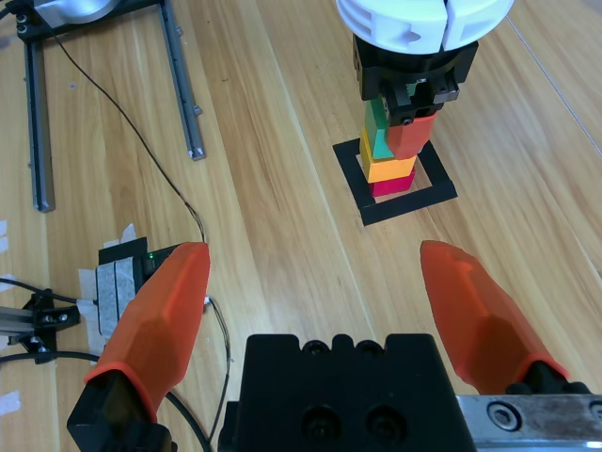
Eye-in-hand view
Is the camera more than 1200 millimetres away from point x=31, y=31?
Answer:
No
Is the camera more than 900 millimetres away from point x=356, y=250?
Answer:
No
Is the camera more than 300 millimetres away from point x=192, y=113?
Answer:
Yes
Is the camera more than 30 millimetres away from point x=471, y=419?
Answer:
Yes
